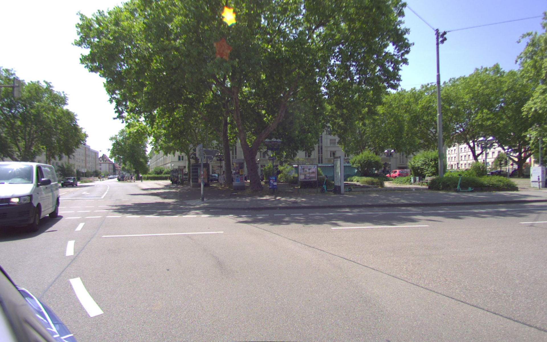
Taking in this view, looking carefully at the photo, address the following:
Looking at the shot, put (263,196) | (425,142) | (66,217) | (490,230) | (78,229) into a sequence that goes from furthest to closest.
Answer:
(425,142)
(263,196)
(66,217)
(78,229)
(490,230)

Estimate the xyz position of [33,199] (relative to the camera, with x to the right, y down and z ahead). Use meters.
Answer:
(-6.56, 0.79, 7.92)

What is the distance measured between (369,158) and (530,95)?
28.5 m

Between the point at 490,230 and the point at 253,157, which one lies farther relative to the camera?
the point at 253,157

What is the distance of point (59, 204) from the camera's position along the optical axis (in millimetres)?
11073

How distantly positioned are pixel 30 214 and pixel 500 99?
57.0m

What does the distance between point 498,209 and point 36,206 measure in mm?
17558

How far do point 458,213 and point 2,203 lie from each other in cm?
1524

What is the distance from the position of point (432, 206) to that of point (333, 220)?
6.62 metres

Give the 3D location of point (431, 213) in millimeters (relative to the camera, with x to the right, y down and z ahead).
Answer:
(6738, 1763, 11825)

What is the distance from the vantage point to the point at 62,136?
47.8 m

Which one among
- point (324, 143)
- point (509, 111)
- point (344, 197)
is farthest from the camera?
point (324, 143)

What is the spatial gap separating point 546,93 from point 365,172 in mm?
27064

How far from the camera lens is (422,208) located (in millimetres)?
13611

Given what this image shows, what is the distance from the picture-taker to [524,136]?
41.2 metres

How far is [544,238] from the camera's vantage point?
664 cm

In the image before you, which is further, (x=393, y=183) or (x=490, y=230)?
(x=393, y=183)

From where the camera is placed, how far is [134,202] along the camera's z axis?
1872 cm

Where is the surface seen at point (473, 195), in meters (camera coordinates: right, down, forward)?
(12.73, 1.57, 17.75)

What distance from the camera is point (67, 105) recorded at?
5329 centimetres

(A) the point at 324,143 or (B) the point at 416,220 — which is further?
(A) the point at 324,143

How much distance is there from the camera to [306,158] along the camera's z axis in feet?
236

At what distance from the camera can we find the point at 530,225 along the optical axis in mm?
8450
